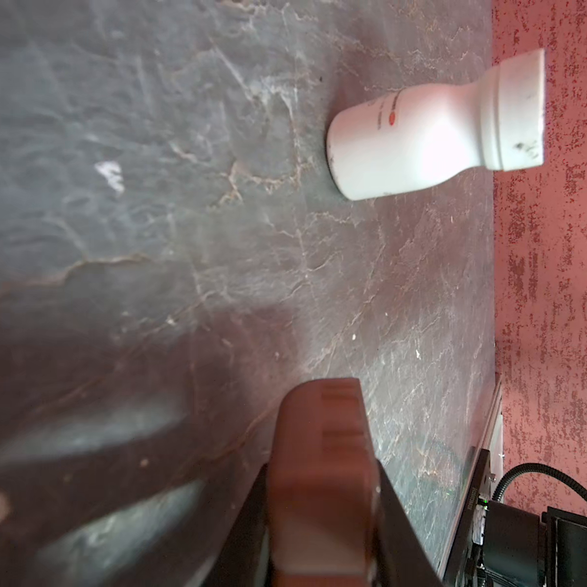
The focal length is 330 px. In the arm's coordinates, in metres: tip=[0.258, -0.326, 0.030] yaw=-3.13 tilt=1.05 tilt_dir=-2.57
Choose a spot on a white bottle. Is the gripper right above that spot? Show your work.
White bottle: pixel (427, 132)
Going straight down, the gripper lands at: (262, 462)
Error right in the image ~ 0.034 m
Error up in the image ~ 0.102 m
Image right, in the arm's axes = (cos(yaw), sin(yaw)) = (cos(-3.13), sin(-3.13)) = (-1.000, -0.012)
Image up, in the arm's axes = (-sin(yaw), cos(yaw)) = (0.012, -1.000)
Move = error right * image right + error up * image up = 0.034 * (-1.000, -0.012) + 0.102 * (0.012, -1.000) = (-0.033, -0.102) m
Goal = tip + move = (0.258, -0.326) + (-0.033, -0.102) = (0.225, -0.428) m
Distance to move = sqrt((-0.033)**2 + (-0.102)**2) = 0.107 m
Lined up (within 0.02 m)? 0.107 >= 0.02, so no
